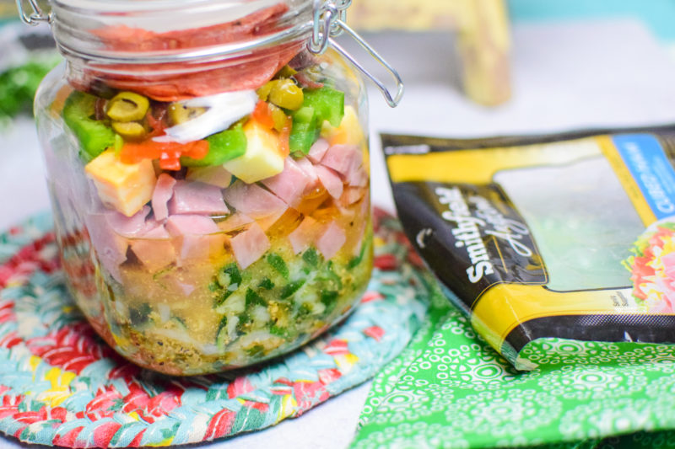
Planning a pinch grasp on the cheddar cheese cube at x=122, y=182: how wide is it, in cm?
1.9 centimetres.
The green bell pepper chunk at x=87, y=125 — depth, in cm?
33.7 centimetres.
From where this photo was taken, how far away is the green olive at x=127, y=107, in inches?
13.1 inches.
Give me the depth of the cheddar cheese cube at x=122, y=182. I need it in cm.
32.4 centimetres.
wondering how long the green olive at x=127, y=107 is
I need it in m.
0.014 metres.
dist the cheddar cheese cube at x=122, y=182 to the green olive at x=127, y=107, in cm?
2.6 centimetres.
